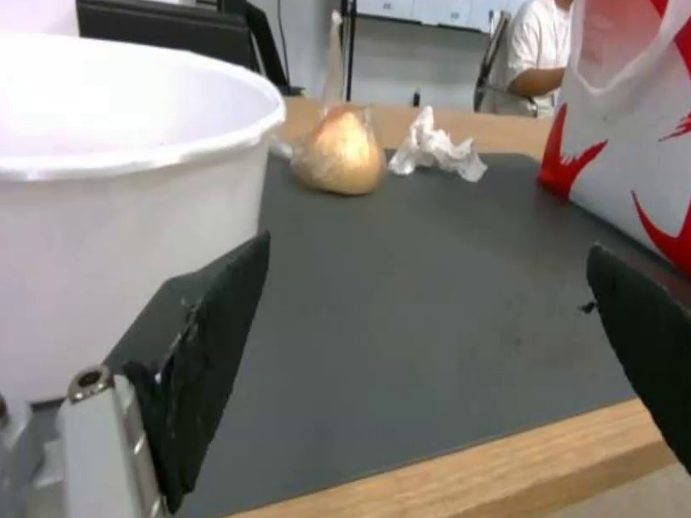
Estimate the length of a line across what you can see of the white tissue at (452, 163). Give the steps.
Real size ≈ 9.8 cm
Edge pixels: (407, 136), (479, 179)
Size in the image = √((479 - 407)² + (179 - 136)²) = 84 px
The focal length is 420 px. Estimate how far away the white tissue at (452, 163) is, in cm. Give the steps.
Distance from the camera = focal length · real size / size in the image = 420 · 9.8 / 84 = 49.0 cm
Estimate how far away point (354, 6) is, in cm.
199.4
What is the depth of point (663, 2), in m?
0.33
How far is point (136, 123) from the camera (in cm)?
30.8
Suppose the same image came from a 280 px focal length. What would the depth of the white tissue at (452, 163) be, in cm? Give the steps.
Distance from the camera = focal length · real size / size in the image = 280 · 9.8 / 84 = 32.7 cm
